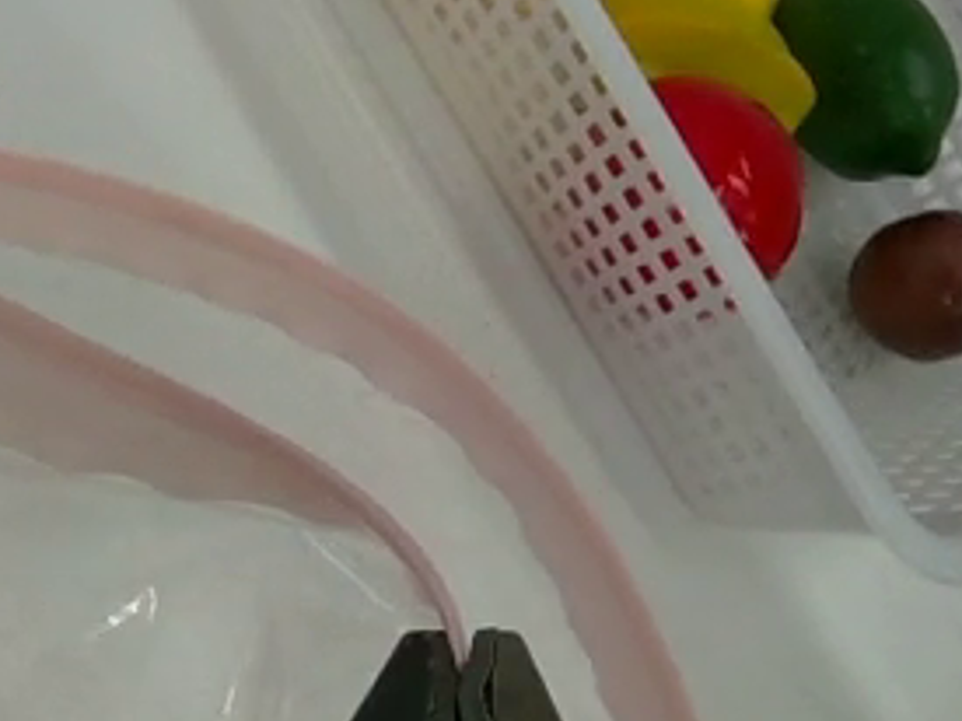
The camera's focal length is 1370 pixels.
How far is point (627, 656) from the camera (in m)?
0.448
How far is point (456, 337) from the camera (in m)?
0.445
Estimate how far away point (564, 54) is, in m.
0.387
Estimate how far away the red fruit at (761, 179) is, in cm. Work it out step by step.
Physical size ≈ 5.8 cm
Endpoints: (704, 82), (796, 239)
Size in the image = √((796 − 704)² + (239 − 82)²) = 182 px
Depth = focal length × physical size / size in the image = 1370 × 5.8 / 182 = 43.7 cm
